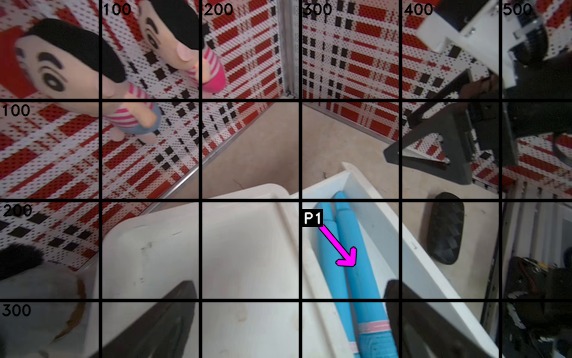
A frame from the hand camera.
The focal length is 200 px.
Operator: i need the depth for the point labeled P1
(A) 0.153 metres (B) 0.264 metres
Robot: (B)
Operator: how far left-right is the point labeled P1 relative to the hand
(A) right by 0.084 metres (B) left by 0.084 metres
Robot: (A)
